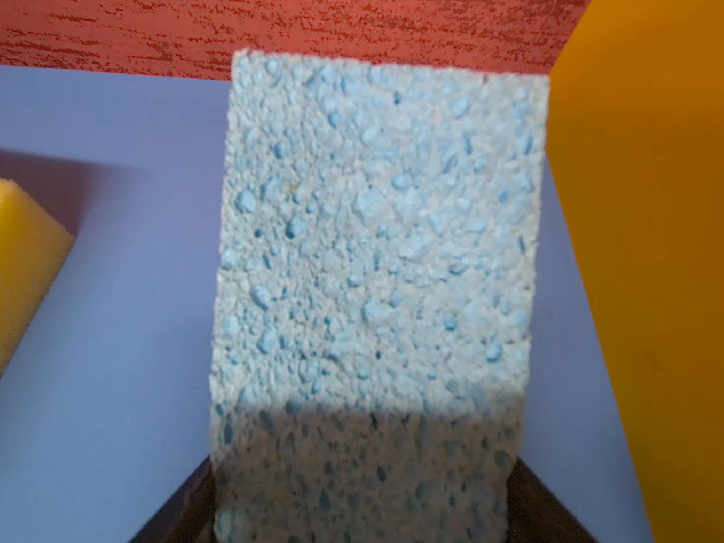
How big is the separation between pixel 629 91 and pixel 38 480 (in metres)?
0.210

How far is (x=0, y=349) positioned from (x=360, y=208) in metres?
0.117

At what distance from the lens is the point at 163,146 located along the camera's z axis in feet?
0.485

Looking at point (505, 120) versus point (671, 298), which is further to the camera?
point (671, 298)

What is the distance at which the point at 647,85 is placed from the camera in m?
0.113

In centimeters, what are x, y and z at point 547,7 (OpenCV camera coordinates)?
(14.2, -19.0, 27.6)

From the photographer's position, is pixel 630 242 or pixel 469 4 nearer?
pixel 630 242

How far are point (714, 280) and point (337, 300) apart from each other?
96mm

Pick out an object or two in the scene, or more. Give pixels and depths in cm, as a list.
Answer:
- held light blue sponge (377, 259): 7.4 cm

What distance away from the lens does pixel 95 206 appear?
5.27 inches

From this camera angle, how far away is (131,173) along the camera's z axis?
14.1 cm

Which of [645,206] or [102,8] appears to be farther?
[102,8]

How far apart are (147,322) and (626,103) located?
0.174 metres

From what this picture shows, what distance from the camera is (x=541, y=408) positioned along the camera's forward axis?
118 millimetres

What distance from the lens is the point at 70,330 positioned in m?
0.115

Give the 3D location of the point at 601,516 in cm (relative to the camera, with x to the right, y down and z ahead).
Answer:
(7.0, 6.7, 10.7)

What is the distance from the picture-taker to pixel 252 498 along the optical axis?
7.3 cm

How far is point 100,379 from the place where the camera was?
0.110 metres
